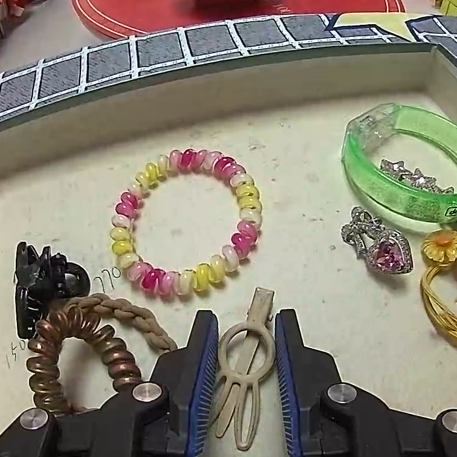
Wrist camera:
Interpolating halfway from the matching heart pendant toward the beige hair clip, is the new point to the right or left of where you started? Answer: left
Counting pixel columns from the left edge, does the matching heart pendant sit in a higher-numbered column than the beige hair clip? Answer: yes
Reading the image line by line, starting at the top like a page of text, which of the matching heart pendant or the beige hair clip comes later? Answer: the beige hair clip
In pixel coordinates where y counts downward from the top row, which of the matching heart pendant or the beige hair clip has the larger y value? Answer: the beige hair clip
